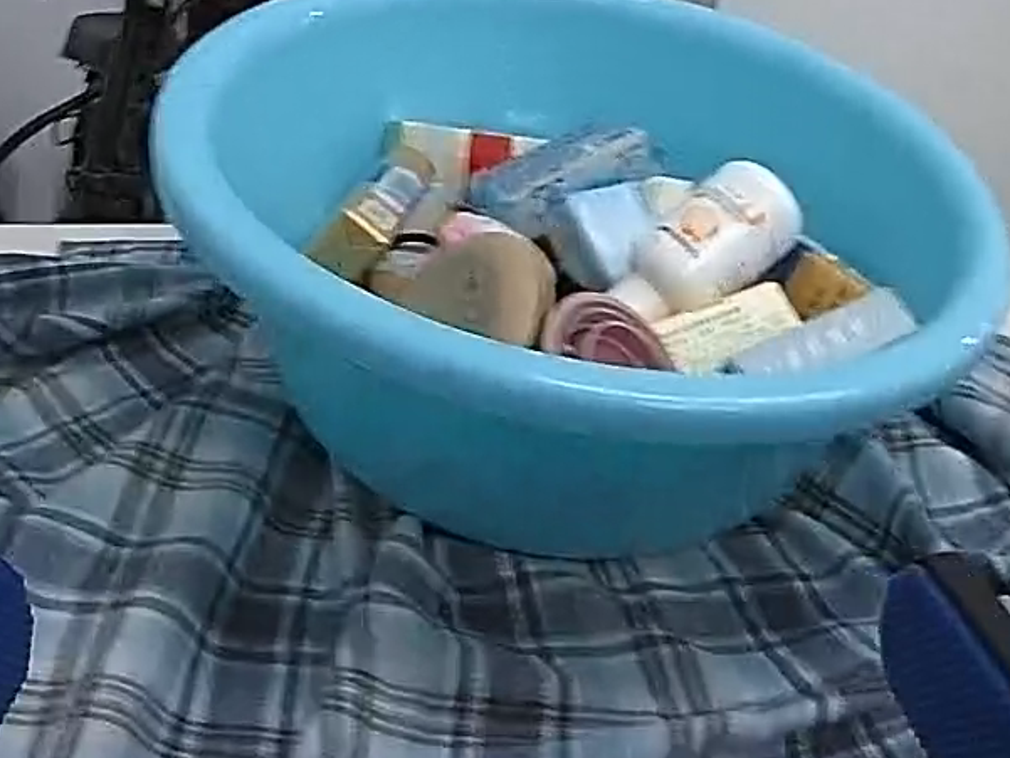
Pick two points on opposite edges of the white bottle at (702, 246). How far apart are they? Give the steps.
Actual span ≈ 3.6 cm
Edge pixels: (671, 215), (742, 286)
Span in the image = √((742 - 671)² + (286 - 215)²) = 100 px
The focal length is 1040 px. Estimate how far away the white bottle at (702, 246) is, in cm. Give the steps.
Depth = focal length · actual span / span in the image = 1040 · 3.6 / 100 = 37.4 cm
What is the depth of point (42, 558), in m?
0.286
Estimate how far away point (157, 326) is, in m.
0.463
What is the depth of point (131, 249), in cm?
54.3
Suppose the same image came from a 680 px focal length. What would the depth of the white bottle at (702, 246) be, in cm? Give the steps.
Depth = focal length · actual span / span in the image = 680 · 3.6 / 100 = 24.5 cm
